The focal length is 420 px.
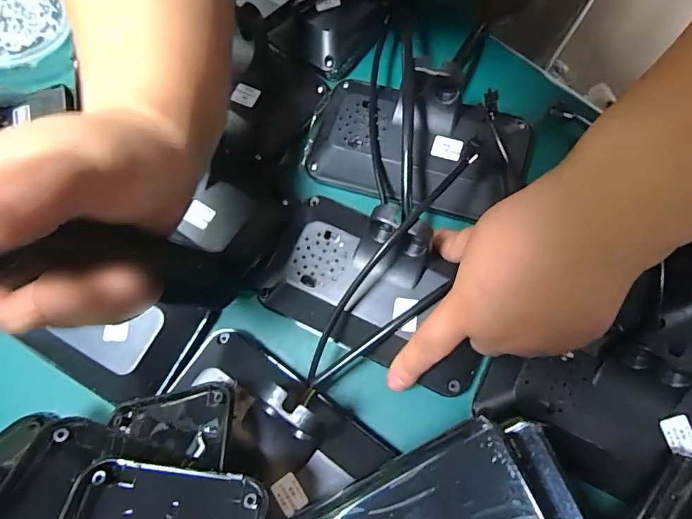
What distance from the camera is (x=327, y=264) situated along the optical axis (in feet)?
0.937

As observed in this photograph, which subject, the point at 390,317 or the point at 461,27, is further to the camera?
the point at 461,27

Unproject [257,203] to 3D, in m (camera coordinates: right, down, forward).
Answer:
(-0.065, -0.043, 0.321)

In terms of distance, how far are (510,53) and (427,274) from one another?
21.1 cm

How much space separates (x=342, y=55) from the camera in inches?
13.46

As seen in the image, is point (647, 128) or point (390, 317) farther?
point (390, 317)

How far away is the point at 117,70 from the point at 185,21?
0.045 meters

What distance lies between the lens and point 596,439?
0.233m

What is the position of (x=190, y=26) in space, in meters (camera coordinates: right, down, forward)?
(-0.083, -0.127, 0.233)

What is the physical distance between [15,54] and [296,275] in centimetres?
33.6

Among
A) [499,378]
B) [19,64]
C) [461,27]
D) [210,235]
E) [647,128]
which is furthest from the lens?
[19,64]

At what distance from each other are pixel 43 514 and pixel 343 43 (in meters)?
0.350

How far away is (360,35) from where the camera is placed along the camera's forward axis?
344 millimetres

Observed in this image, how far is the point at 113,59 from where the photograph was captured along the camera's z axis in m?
0.226

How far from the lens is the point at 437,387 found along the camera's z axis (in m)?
0.273

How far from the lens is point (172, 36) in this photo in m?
0.227

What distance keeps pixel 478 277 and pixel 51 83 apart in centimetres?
39.3

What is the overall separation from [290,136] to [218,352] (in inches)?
6.79

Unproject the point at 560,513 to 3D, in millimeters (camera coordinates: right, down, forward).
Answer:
(89, 106, 170)

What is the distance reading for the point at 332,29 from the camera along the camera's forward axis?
13.41 inches

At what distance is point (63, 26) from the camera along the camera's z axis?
1.322 feet

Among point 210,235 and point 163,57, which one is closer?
point 163,57

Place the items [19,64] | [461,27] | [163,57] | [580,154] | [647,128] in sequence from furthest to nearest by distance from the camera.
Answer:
[19,64] → [461,27] → [163,57] → [580,154] → [647,128]
